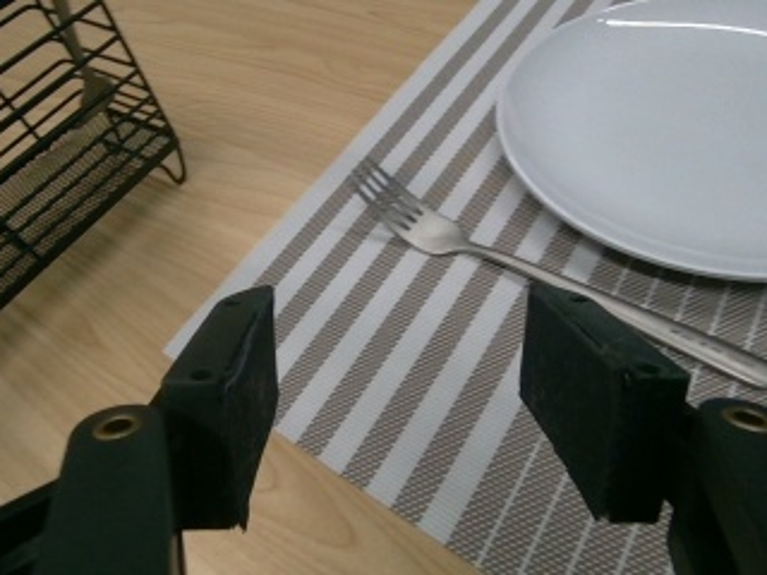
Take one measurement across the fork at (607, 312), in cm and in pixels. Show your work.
Physical size ≈ 20.0 cm
Endpoints: (352, 183), (761, 390)
Apparent size = √((761 − 352)² + (390 − 183)²) = 458 px
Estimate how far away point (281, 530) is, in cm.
19.1
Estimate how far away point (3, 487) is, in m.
0.217
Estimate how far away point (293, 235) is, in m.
0.269
